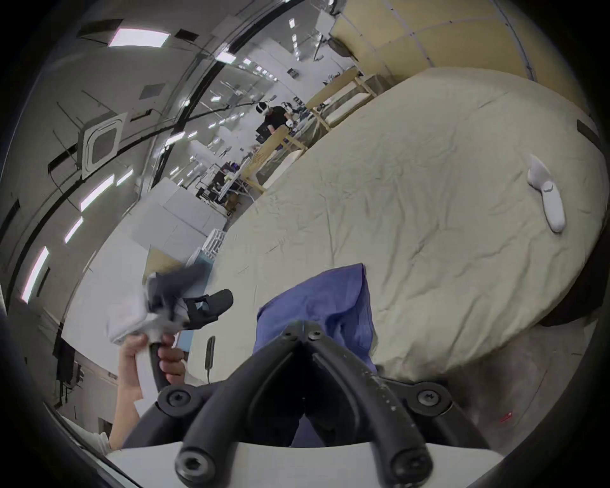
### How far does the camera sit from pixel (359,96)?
122.2 centimeters.

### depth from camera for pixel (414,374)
16.9 centimeters.

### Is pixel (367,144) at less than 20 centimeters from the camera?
No.

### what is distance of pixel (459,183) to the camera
24.4 centimeters.

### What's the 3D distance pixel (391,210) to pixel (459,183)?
15.5 centimeters.

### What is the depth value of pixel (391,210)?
34.6 centimeters.

